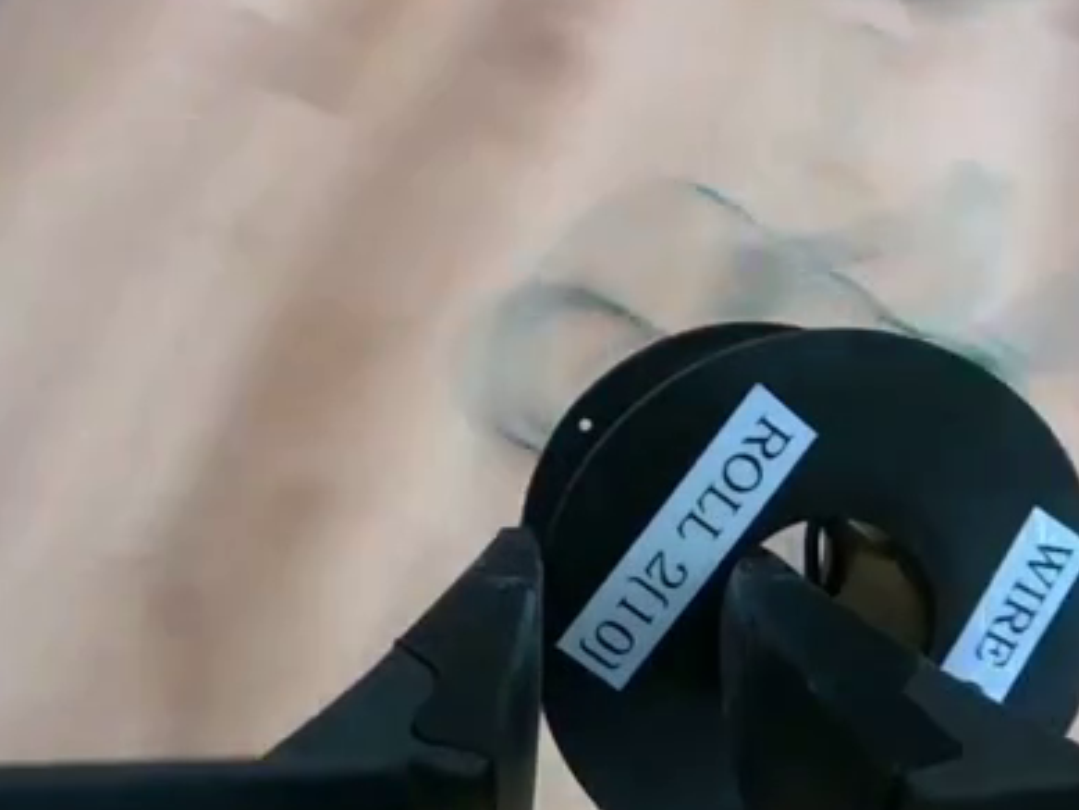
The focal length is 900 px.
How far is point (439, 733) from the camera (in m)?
0.061
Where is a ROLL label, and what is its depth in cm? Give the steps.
Pixel: (766, 439)
Endpoints: (588, 668), (786, 411)
Size in pixels = √((786 - 588)² + (668 - 411)²) = 324 px
Actual size ≈ 3.8 cm
Depth = focal length × actual size / size in pixels = 900 × 3.8 / 324 = 10.6 cm
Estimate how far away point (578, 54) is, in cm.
42.8
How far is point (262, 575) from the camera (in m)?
0.326
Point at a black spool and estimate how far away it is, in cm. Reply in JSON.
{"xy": [933, 461], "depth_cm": 10.7}
